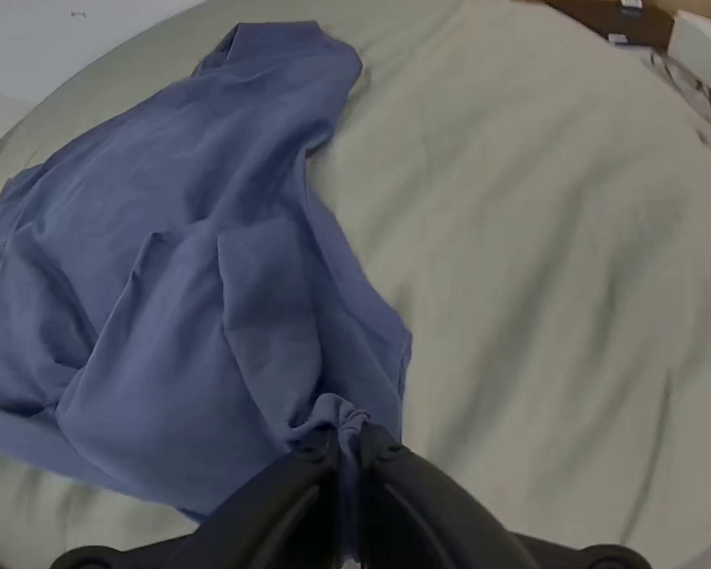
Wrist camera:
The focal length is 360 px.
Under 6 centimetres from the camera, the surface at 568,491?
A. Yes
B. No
B.
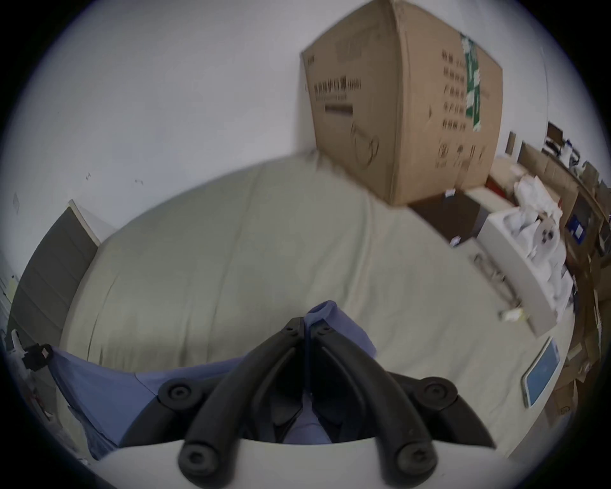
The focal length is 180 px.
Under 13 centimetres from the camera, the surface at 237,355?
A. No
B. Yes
A.
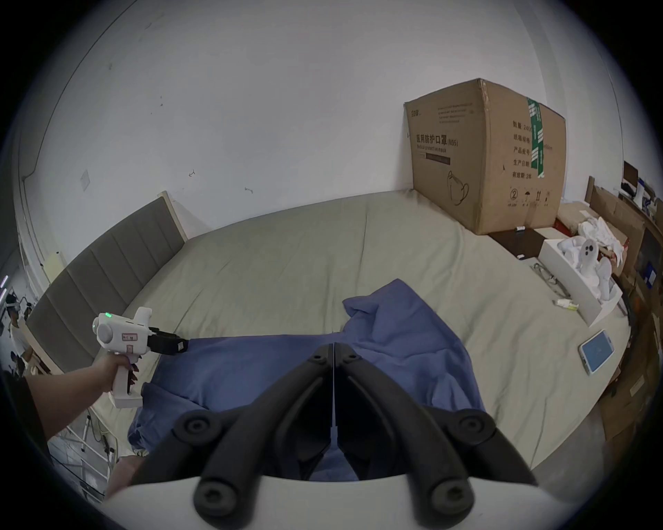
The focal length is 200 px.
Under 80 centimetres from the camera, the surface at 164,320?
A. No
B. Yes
B.
